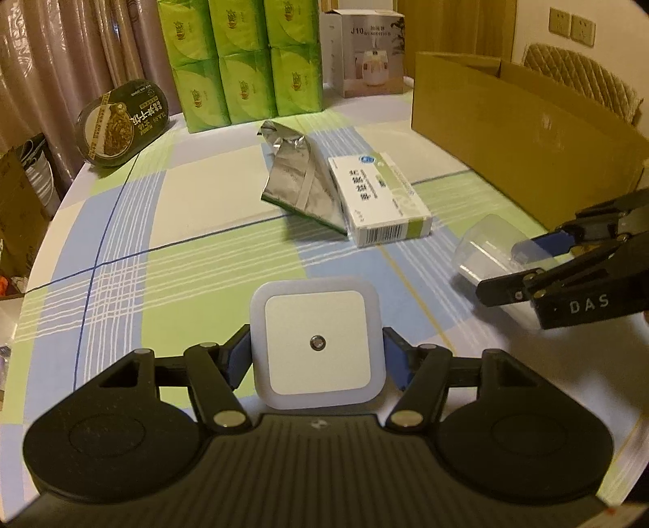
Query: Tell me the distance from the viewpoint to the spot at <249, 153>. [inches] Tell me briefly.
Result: The estimated depth of the spot at <249, 153> from the camera is 15.8 inches.
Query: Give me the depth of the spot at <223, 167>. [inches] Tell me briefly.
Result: In this image, the depth of the spot at <223, 167> is roughly 14.9 inches.
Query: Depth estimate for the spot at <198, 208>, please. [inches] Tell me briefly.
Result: Measured from the camera, the spot at <198, 208> is 12.6 inches away.
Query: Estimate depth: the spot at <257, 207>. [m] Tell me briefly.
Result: The depth of the spot at <257, 207> is 0.314 meters.
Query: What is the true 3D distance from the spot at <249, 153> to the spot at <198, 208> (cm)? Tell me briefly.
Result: As the crow flies, the spot at <249, 153> to the spot at <198, 208> is 12.8 centimeters.
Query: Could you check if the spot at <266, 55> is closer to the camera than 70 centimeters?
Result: Yes
